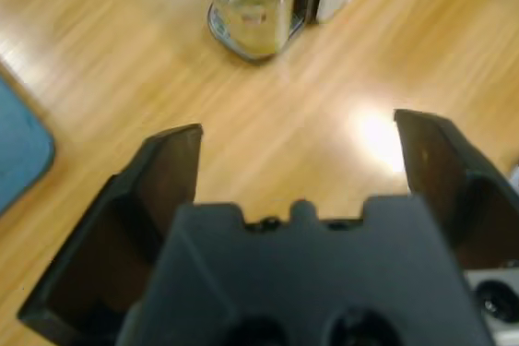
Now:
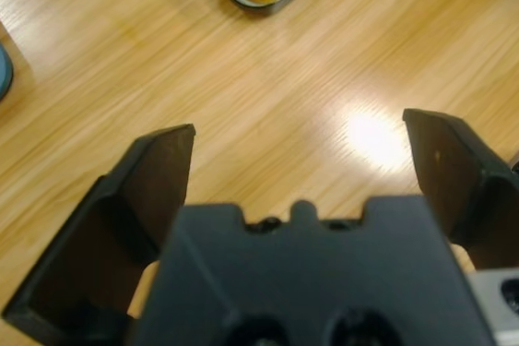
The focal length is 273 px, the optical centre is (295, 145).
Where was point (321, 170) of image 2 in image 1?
[338, 195]
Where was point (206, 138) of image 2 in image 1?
[232, 181]
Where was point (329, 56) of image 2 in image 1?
[331, 89]
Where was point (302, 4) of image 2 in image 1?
[300, 45]
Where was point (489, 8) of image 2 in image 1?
[477, 18]
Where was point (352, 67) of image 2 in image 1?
[354, 96]
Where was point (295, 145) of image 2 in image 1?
[312, 175]
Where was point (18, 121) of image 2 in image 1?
[67, 190]
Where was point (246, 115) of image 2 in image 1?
[264, 155]
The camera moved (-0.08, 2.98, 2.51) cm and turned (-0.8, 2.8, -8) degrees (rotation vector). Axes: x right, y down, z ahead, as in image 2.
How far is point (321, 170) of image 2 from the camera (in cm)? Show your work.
Same point in image 1: (338, 195)
Lens distortion: small
Corrected for the turn = (338, 195) rotated by (0.8, -2.8, 8) degrees = (317, 195)
Disparity in y = 195 - 170 = 25 px
Pixels from centre = 195 - 145 = 50 px
Depth = (focal length · move down - pixels from centre · move ahead) / disparity = (273 · 2.98 - 50 · 2.51) / 25 = (813.54 - 125.5) / 25 = 688.04 / 25 = 27.5 cm
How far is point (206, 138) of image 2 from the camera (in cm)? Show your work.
Same point in image 1: (232, 181)
Lens distortion: small
Corrected for the turn = (232, 181) rotated by (0.8, -2.8, 8) degrees = (214, 167)
Disparity in y = 167 - 138 = 29 px
Pixels from centre = 167 - 145 = 22 px
Depth = (focal length · move down - pixels from centre · move ahead) / disparity = (273 · 2.98 - 22 · 2.51) / 29 = (813.54 - 55.22) / 29 = 758.32 / 29 = 26.1 cm
